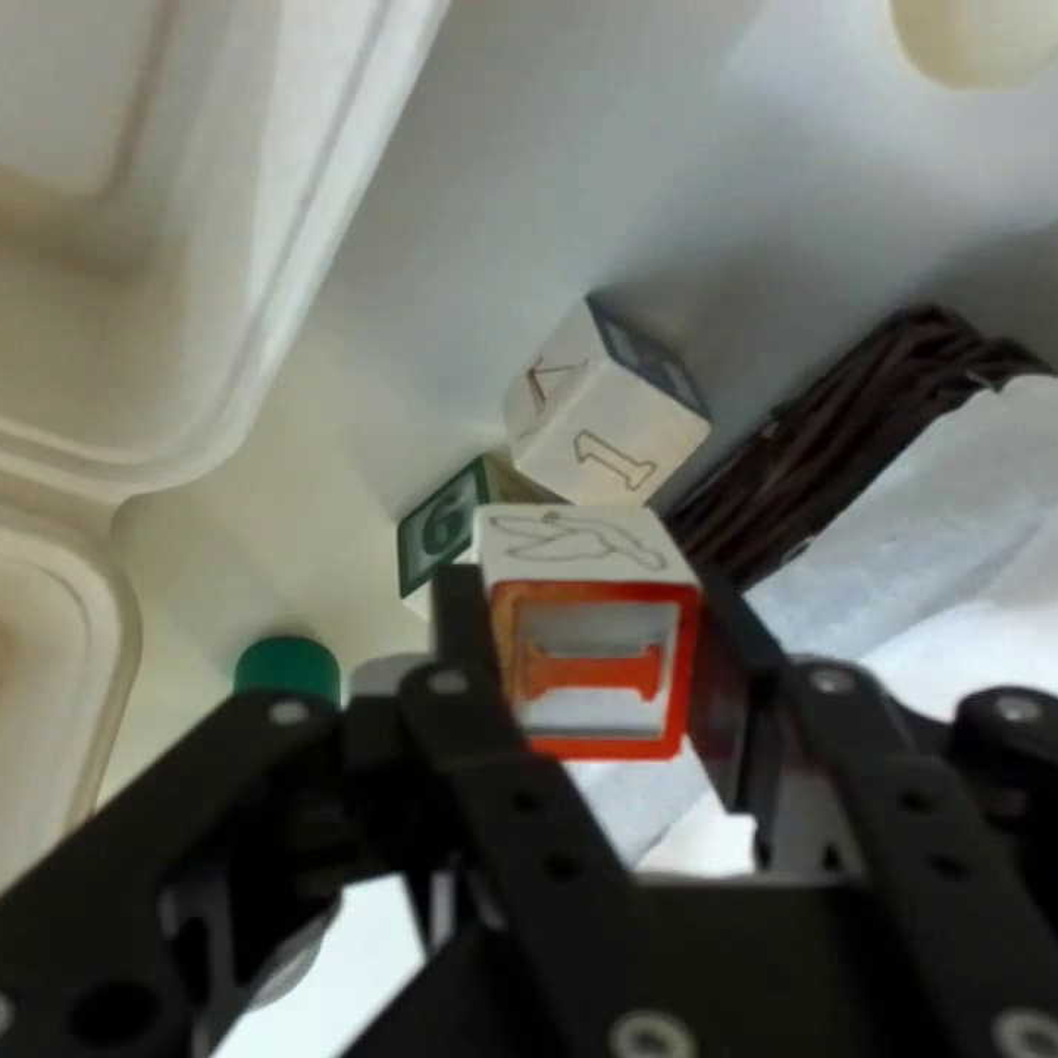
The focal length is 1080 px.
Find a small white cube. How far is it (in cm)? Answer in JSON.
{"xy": [597, 669], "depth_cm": 15.6}
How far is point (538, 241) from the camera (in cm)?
22.3
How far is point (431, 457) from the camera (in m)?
0.253
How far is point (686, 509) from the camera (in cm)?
25.6
